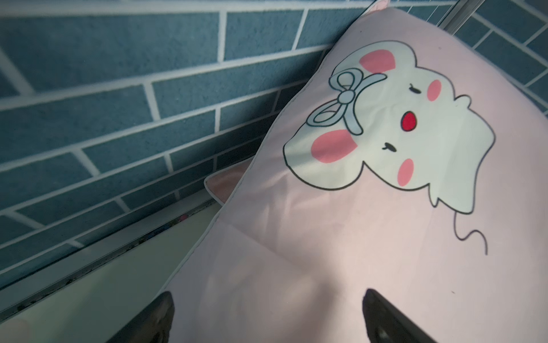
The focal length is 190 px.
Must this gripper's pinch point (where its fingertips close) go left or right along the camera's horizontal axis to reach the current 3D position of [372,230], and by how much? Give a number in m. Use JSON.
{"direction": "right", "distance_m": 0.065}

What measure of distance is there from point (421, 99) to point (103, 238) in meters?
0.39

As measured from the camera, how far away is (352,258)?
0.12 meters

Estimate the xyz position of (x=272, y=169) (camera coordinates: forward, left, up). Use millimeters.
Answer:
(147, -1, 6)

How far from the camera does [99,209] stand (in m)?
0.21

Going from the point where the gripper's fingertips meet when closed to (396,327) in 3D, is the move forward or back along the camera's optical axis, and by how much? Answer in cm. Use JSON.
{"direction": "back", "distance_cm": 2.8}

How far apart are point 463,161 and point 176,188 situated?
306 mm

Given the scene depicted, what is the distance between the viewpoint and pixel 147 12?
0.367 feet

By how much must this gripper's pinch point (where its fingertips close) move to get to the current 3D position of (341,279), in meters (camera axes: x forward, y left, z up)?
(0.019, -0.042, -0.006)

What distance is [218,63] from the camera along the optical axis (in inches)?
6.46

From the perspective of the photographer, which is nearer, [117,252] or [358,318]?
[358,318]

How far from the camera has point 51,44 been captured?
3.88 inches

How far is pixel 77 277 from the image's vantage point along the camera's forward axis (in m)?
0.23

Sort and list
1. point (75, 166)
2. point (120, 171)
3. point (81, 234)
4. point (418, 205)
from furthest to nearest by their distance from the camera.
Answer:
point (81, 234), point (120, 171), point (75, 166), point (418, 205)

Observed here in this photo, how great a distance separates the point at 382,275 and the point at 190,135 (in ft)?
0.68

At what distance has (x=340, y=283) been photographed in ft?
0.37

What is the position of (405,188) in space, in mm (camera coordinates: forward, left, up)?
(135, -95, -7)

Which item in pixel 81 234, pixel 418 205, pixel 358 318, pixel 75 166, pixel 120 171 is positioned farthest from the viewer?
pixel 81 234

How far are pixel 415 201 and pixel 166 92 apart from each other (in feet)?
0.67

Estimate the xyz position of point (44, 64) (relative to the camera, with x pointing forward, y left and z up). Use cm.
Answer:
(10.2, 12.1, 5.7)

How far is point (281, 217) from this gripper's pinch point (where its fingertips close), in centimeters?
4.2

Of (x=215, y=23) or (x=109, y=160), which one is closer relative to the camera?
(x=215, y=23)

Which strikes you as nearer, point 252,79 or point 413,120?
point 413,120

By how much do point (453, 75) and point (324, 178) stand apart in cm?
14.0

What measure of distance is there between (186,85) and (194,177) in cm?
14.1

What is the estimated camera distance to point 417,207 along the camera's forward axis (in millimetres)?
132

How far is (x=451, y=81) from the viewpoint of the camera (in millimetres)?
157
